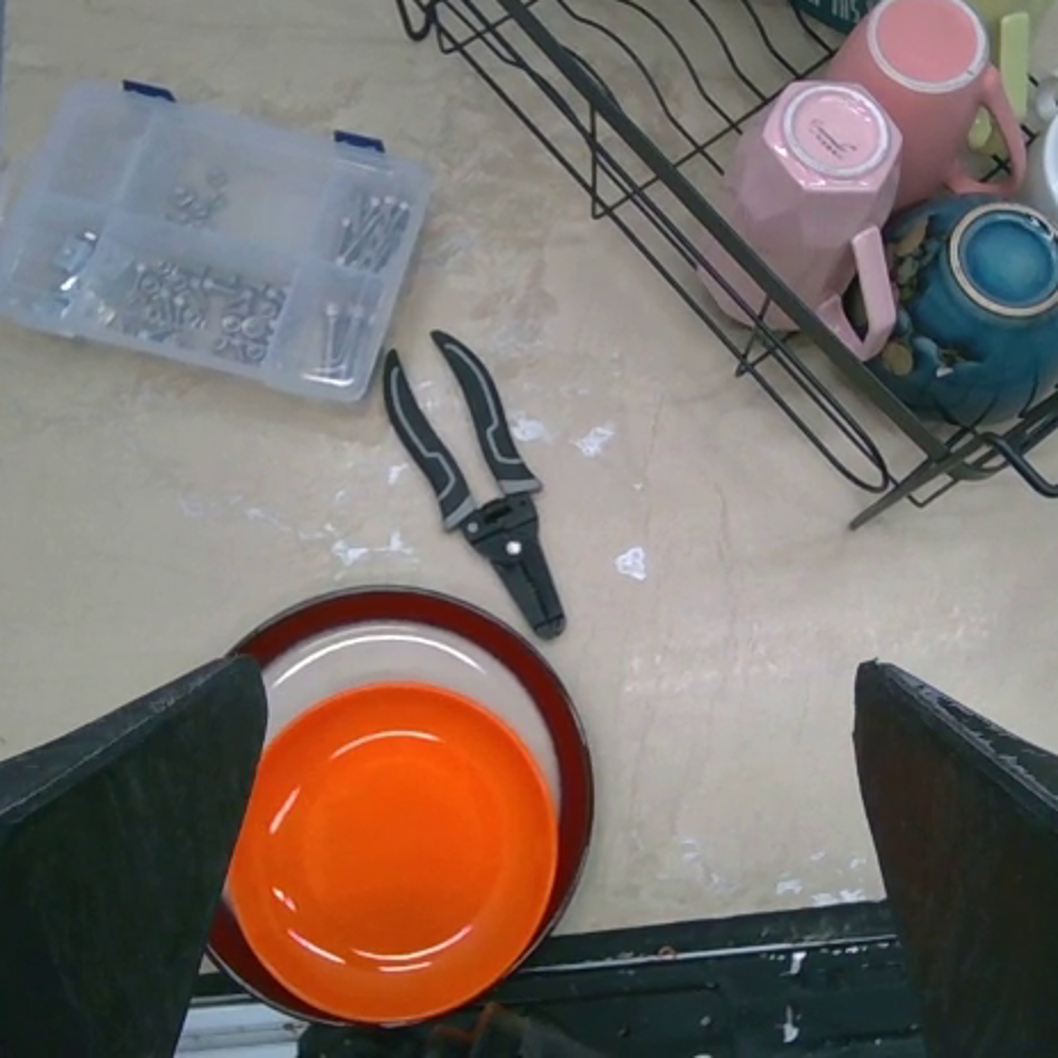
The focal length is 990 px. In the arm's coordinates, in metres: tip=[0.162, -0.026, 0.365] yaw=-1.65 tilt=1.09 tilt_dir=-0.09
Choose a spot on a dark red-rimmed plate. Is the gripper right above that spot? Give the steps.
Dark red-rimmed plate: pixel (565, 727)
Where the gripper would land: (561, 739)
Gap right in the picture ≈ 0.002 m
Gap up in the picture ≈ 0.005 m
Picture right, in the arm's axes = (cos(yaw), sin(yaw)) = (cos(-1.65), sin(-1.65)) = (-0.079, -0.997)
Picture up, in the arm's axes = (-sin(yaw), cos(yaw)) = (0.997, -0.079)
Move = gap right × picture right + gap up × picture up = 0.002 × (-0.079, -0.997) + 0.005 × (0.997, -0.079) = (0.005, -0.002) m
Target = tip + move = (0.162, -0.026) + (0.005, -0.002) = (0.167, -0.028) m
Length of the move = √(0.005² + (-0.002)²) = 0.005 m
Lined up (within 0.02 m)? 0.005 < 0.02, so yes
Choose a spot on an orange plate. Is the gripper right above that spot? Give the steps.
Orange plate: pixel (389, 853)
Where the gripper would land: (561, 739)
Gap right in the picture ≈ -0.081 m
Gap up in the picture ≈ -0.054 m
Picture right, in the arm's axes = (cos(yaw), sin(yaw)) = (cos(-1.65), sin(-1.65)) = (-0.079, -0.997)
Picture up, in the arm's axes = (-sin(yaw), cos(yaw)) = (0.997, -0.079)
Move = gap right × picture right + gap up × picture up = -0.081 × (-0.079, -0.997) + (-0.054) × (0.997, -0.079) = (-0.047, 0.085) m
Target = tip + move = (0.162, -0.026) + (-0.047, 0.085) = (0.115, 0.059) m
Length of the move = √((-0.047)² + 0.085²) = 0.097 m
Lined up (within 0.02 m)? 0.097 ≥ 0.02, so no
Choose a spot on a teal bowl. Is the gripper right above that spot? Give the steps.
Teal bowl: pixel (995, 282)
Where the gripper would land: (561, 739)
Gap right in the picture ≈ 0.201 m
Gap up in the picture ≈ 0.211 m
Picture right, in the arm's axes = (cos(yaw), sin(yaw)) = (cos(-1.65), sin(-1.65)) = (-0.079, -0.997)
Picture up, in the arm's axes = (-sin(yaw), cos(yaw)) = (0.997, -0.079)
Move = gap right × picture right + gap up × picture up = 0.201 × (-0.079, -0.997) + 0.211 × (0.997, -0.079) = (0.194, -0.217) m
Target = tip + move = (0.162, -0.026) + (0.194, -0.217) = (0.356, -0.243) m
Length of the move = √(0.194² + (-0.217)²) = 0.291 m
Lined up (within 0.02 m)? 0.291 ≥ 0.02, so no
